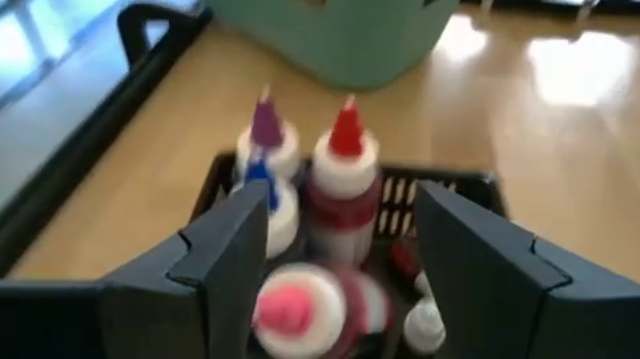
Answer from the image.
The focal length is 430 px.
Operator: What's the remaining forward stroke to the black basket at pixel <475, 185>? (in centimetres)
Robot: About 11.1 centimetres along the axis.
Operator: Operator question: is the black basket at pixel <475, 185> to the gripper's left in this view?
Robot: No.
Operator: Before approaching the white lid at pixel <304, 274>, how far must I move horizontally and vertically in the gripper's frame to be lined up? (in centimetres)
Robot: Go 0.9 centimetres left and 4.3 centimetres down.
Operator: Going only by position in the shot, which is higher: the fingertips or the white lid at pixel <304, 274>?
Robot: The fingertips are higher in the shot.
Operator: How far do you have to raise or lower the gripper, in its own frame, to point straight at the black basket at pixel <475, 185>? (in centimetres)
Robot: It's 5.5 centimetres down in the gripper's frame.
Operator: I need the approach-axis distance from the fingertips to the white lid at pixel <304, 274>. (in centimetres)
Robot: That'd be 2.4 centimetres.
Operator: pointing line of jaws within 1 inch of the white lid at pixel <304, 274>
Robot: No.
